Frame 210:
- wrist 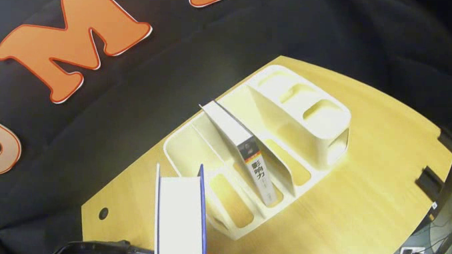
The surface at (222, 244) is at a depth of 0.431 m.
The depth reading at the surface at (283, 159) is 0.537 m.
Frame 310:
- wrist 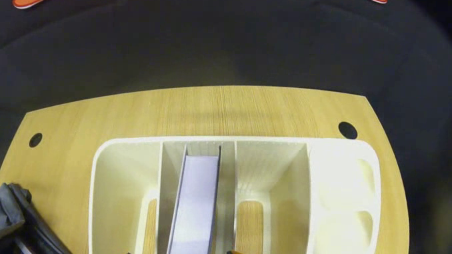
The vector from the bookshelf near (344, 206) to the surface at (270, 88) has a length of 0.385 m.
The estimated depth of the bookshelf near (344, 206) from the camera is 0.208 m.
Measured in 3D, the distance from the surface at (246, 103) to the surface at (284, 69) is 0.133 m.
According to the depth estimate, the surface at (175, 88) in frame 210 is 0.704 m from the camera.
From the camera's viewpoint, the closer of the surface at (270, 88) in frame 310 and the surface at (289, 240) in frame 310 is the surface at (289, 240) in frame 310.
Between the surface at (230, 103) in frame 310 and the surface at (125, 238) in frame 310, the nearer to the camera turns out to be the surface at (125, 238) in frame 310.
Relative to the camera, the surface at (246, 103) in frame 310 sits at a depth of 0.511 m.
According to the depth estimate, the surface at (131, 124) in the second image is 0.483 m from the camera.
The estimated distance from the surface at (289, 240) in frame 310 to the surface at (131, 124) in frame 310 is 0.439 m.
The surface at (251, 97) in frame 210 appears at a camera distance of 0.526 m.
